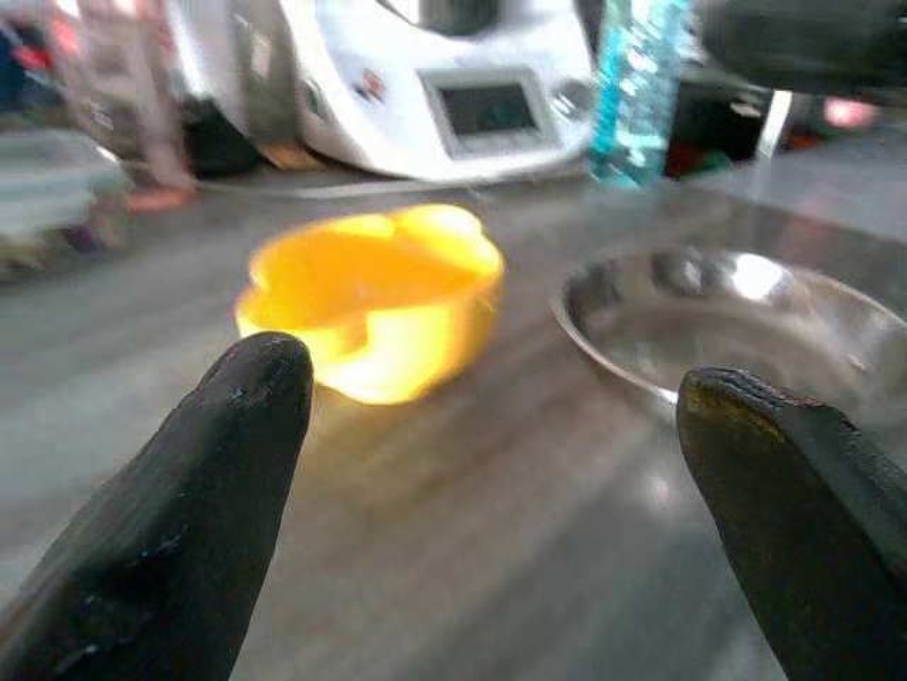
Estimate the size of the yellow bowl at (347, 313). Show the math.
Real size ≈ 10.3 cm
Opposite edges: (240, 330), (499, 290)
Size in pixels = √((499 − 240)² + (330 − 290)²) = 262 px
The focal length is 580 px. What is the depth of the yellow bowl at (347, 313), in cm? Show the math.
Distance = focal length × real size / size in pixels = 580 × 10.3 / 262 = 22.8 cm
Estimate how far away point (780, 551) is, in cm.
7.4
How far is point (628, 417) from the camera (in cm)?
22.7
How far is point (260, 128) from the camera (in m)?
0.585
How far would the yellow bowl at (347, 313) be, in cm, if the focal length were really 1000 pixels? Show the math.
Distance = focal length × real size / size in pixels = 1000 × 10.3 / 262 = 39.3 cm
